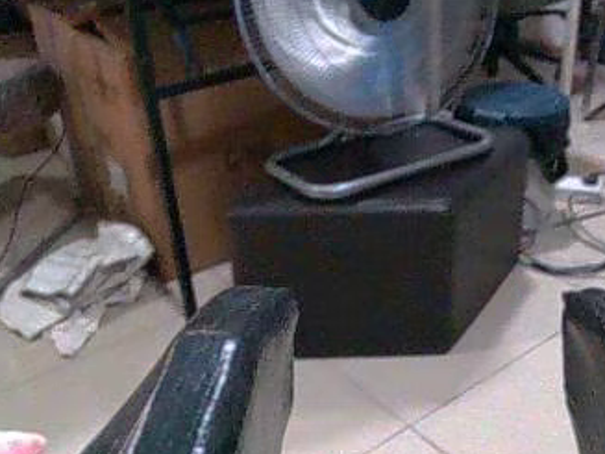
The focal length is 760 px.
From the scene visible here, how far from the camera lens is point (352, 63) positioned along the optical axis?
3.749 ft

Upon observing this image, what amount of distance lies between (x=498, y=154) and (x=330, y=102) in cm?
32.8

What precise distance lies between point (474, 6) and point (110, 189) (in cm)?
84.1

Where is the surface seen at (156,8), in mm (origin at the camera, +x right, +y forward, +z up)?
(-232, 1244, 350)

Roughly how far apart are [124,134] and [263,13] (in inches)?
17.72

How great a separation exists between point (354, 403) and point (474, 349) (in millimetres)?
237

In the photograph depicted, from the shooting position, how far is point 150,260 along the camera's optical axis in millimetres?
1534

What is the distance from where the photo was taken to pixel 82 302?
1.41 m

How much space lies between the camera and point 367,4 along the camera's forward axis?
3.636ft

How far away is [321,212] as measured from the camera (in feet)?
3.74

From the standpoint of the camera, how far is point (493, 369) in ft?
3.96

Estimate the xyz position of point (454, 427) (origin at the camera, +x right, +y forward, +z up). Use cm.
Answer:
(22.6, 110.2, -29.7)

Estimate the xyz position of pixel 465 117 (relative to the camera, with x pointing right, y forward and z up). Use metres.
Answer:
(0.329, 1.505, 0.219)

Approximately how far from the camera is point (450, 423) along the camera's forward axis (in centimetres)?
111.1

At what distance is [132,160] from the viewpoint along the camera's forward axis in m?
1.45

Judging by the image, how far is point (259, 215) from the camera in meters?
1.15
